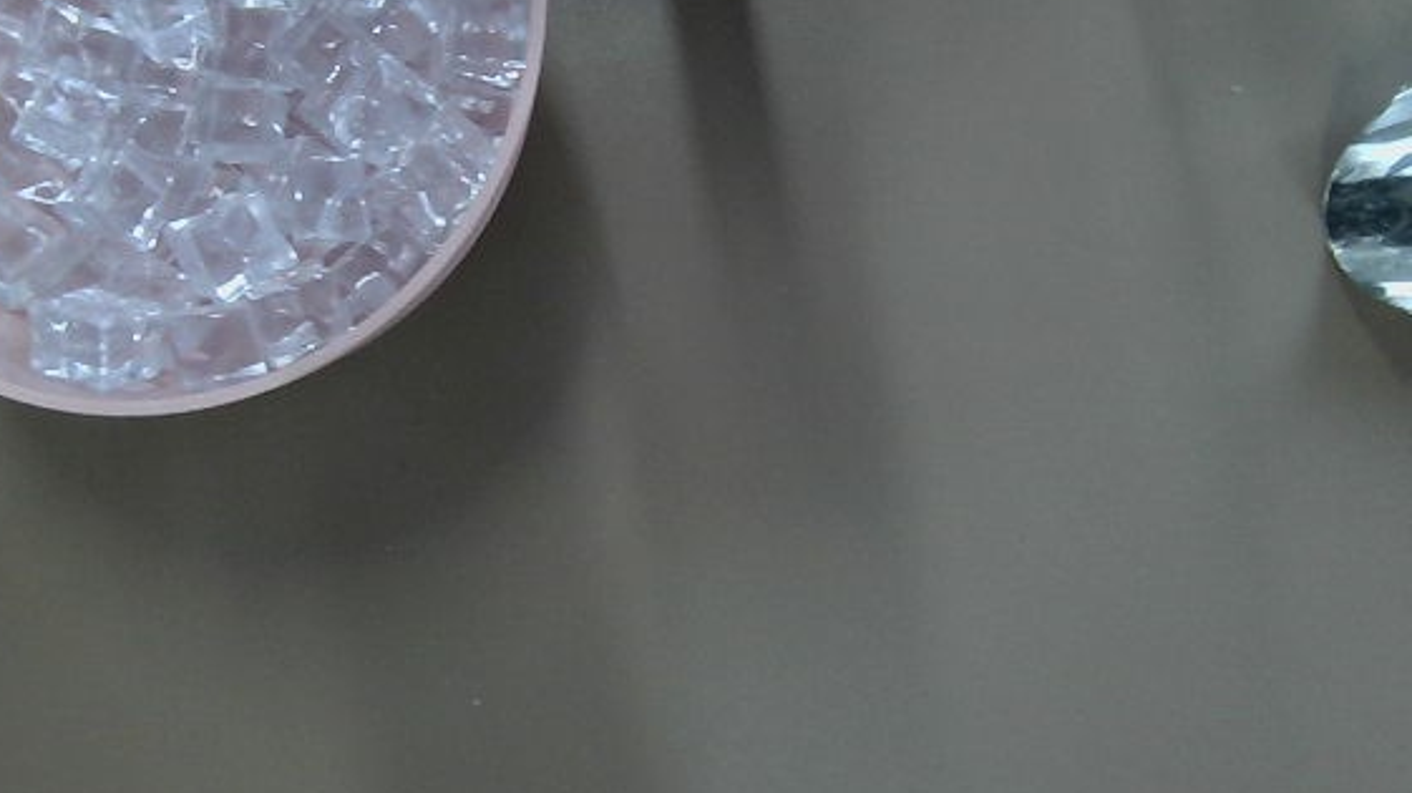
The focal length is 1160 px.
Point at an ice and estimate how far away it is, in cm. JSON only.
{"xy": [94, 338], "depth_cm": 29.9}
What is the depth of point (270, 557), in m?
0.37
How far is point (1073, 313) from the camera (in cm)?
35.7
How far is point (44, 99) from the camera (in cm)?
33.4
